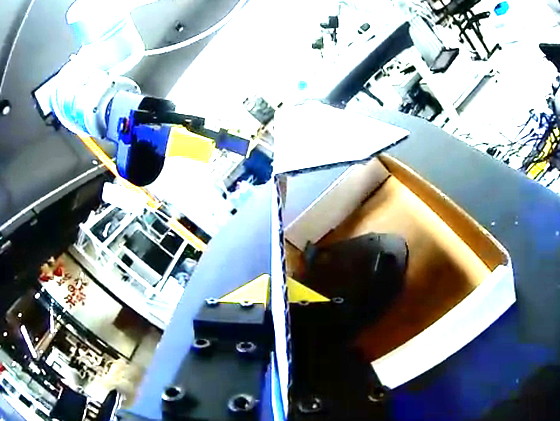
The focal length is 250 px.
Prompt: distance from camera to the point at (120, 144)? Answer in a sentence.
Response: The depth is 0.24m.

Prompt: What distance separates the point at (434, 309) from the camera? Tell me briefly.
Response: Around 0.12m.

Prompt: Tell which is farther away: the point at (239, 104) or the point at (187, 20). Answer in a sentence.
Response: I'd go with the point at (239, 104).

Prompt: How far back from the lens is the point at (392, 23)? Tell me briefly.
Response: 1.31m or so.

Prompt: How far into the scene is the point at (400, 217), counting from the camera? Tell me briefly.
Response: Maybe 0.20m.

